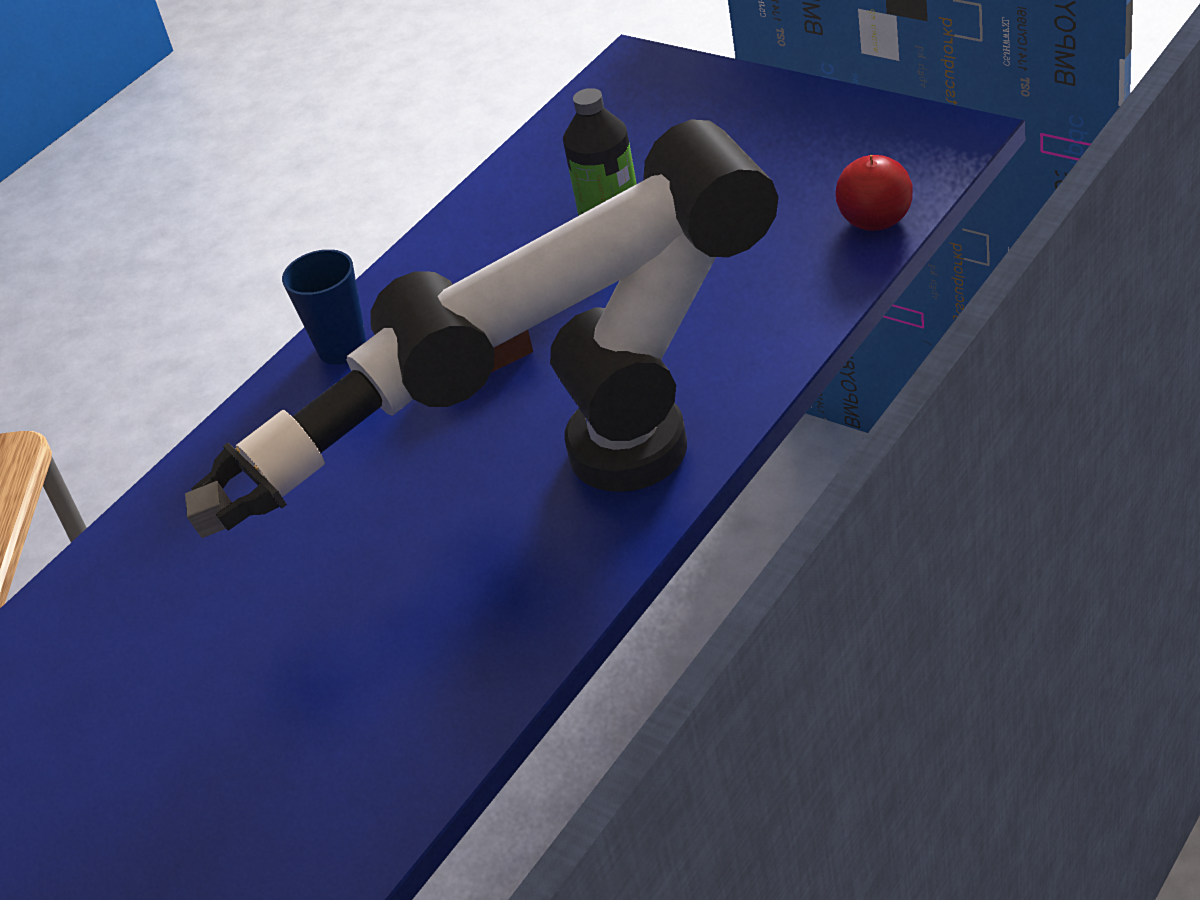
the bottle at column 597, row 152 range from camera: 1.98 m
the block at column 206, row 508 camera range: 1.62 m
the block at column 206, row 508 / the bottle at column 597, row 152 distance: 0.61 m
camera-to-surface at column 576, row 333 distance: 1.72 m
